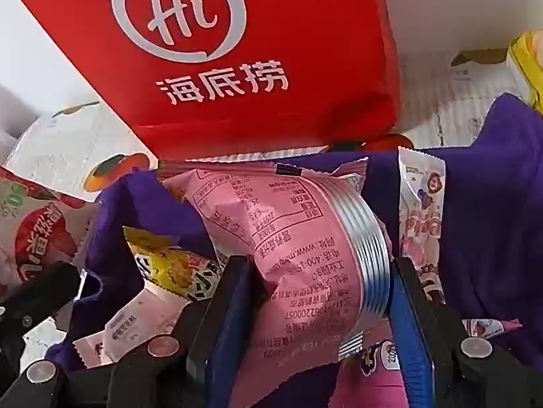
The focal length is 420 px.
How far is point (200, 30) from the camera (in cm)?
23.3
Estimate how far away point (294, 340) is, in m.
0.102
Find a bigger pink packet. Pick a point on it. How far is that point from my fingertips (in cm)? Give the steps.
Where the fingertips would meet: pixel (324, 278), depth: about 12.9 cm
Bigger pink packet: pixel (283, 221), depth: about 10.9 cm
Forward = object depth - fingertip depth = 10.9 - 12.9 = -2.0 cm
Right of the fingertips: about -1.1 cm
Down from the fingertips: about -2.1 cm
Total distance = sqrt(forward^2 + right^2 + down^2) = sqrt((-2.0)^2 + (-1.1)^2 + (-2.1)^2) = 3.1 cm
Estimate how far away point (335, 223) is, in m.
0.109
